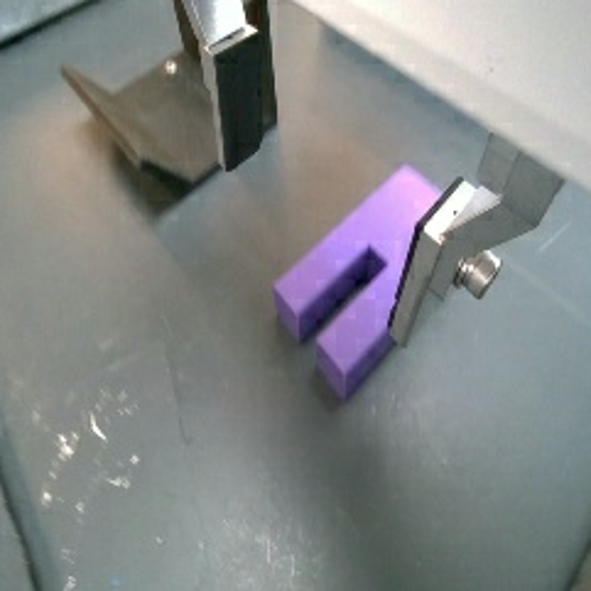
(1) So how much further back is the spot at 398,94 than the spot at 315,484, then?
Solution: Around 12.9 cm, I think.
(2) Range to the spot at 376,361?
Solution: The depth is 18.9 cm.
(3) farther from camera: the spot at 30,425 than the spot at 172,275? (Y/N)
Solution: N.
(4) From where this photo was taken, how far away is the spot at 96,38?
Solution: I'd say 37.4 cm.
